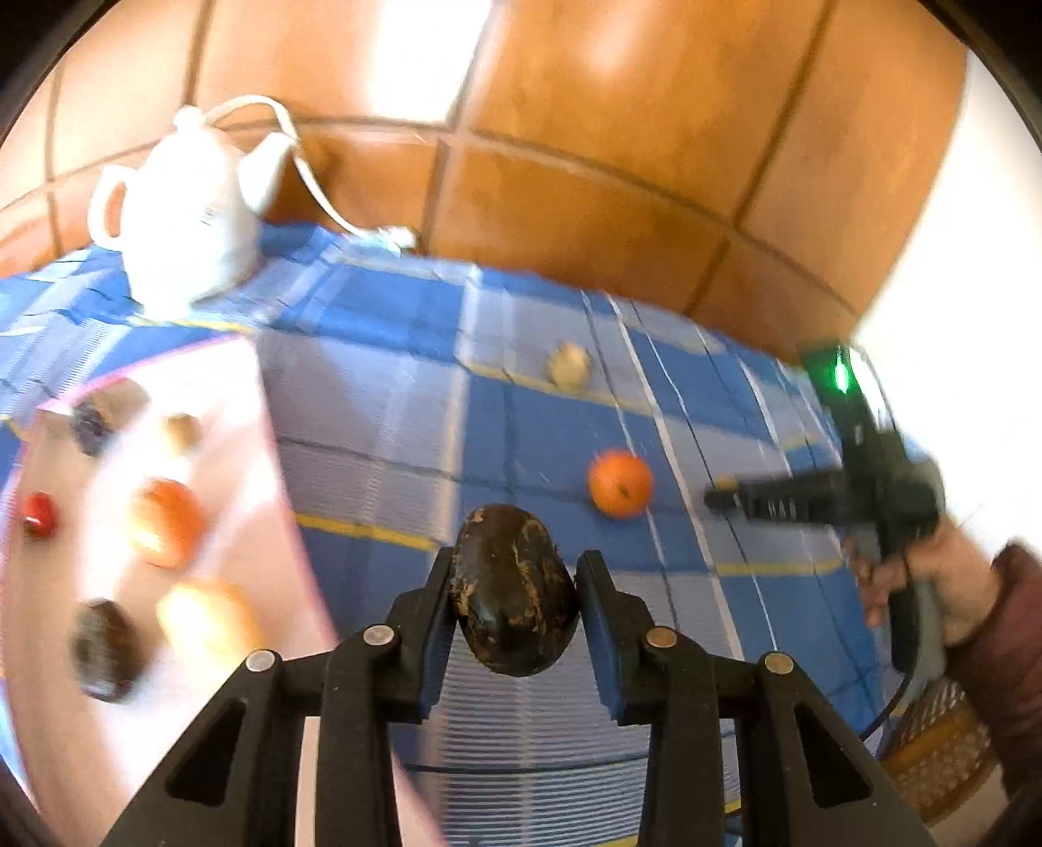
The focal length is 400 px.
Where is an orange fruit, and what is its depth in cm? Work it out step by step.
Pixel: (620, 481)
Endpoints: (620, 449), (620, 518)
Size in the image = 518 - 449 = 69 px
True size ≈ 4.1 cm
Depth = focal length × true size / size in the image = 400 × 4.1 / 69 = 23.8 cm
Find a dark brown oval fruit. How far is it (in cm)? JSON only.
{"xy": [515, 601], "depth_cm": 8.9}
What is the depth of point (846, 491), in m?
0.15
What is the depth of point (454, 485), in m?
0.23
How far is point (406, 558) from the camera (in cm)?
18.6
